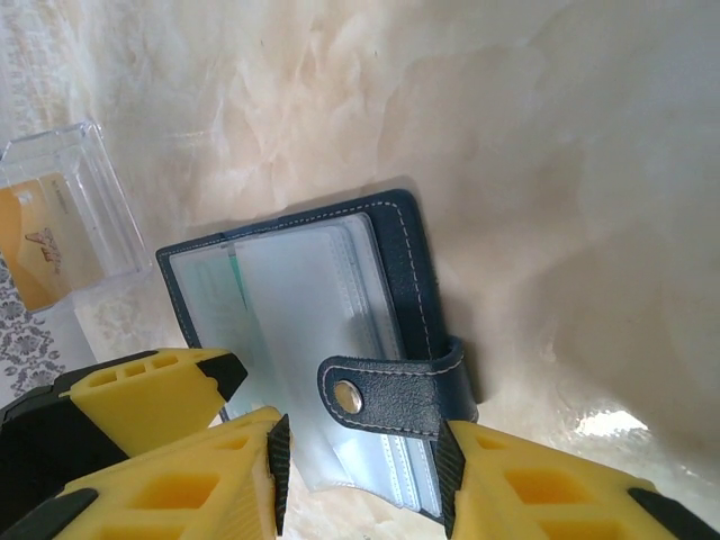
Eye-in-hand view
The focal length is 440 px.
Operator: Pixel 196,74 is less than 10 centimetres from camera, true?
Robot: no
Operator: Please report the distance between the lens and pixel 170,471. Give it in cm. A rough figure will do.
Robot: 7 centimetres or so.
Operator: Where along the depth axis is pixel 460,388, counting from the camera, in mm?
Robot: Around 107 millimetres.
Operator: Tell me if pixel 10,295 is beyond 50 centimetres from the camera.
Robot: yes
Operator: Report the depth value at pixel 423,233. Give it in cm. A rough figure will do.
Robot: Roughly 11 centimetres from the viewpoint.
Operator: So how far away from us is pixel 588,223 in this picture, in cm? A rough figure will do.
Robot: The camera is 8 centimetres from pixel 588,223.
